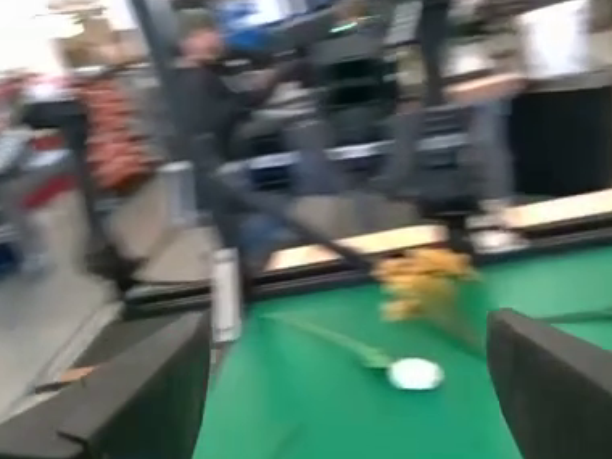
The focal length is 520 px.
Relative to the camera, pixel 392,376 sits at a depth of 637 mm.
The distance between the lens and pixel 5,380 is 2732 mm.
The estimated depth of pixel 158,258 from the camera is 3610 mm.
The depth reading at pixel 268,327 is 824 mm.
